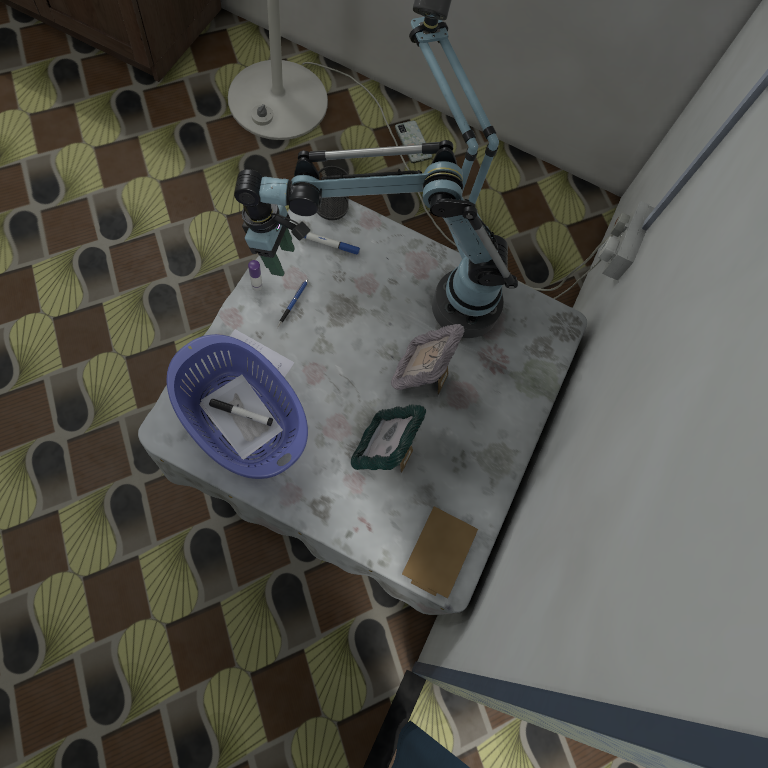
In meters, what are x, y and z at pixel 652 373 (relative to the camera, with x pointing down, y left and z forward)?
(-0.015, -0.387, 0.974)

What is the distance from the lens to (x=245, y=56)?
2292 millimetres

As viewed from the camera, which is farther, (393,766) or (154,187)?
(154,187)

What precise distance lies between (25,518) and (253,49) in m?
1.67

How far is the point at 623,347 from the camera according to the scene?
1215 millimetres

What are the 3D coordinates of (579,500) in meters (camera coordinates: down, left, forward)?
(0.175, -0.294, 1.015)

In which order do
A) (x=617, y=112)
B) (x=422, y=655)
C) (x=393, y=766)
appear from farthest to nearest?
(x=617, y=112)
(x=422, y=655)
(x=393, y=766)

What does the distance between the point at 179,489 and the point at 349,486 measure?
0.60 metres

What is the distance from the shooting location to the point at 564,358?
1548 mm

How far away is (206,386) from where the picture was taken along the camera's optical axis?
142.9 centimetres

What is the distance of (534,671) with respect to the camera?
0.84 m

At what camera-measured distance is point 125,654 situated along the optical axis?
1614mm

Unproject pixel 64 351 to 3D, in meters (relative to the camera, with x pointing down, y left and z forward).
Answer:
(-0.090, 0.881, 1.861)

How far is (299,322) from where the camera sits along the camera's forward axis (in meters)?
1.51

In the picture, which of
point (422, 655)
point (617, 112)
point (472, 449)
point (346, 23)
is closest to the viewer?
point (472, 449)

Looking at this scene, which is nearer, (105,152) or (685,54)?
(685,54)

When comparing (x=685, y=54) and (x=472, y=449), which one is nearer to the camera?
(x=472, y=449)

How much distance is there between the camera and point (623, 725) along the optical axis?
563mm

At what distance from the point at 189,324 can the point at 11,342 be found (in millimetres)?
477

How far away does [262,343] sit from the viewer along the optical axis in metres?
1.48

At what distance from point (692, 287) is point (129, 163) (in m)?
1.75

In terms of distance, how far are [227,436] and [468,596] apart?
0.58 metres

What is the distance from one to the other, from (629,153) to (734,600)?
6.155ft
